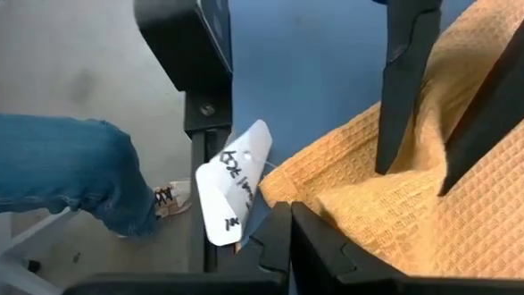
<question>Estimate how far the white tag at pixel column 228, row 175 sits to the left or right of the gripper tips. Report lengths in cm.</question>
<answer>It comes to 2.4 centimeters left.</answer>
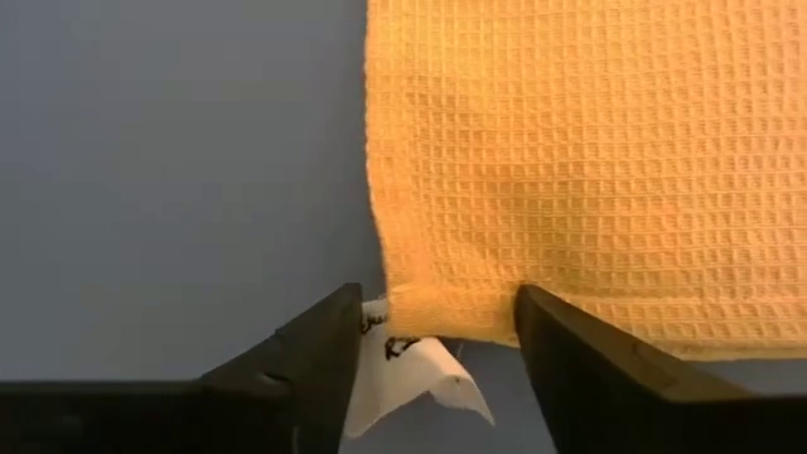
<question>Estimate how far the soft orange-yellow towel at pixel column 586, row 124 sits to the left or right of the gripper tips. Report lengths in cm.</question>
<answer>It comes to 3.8 centimeters right.</answer>
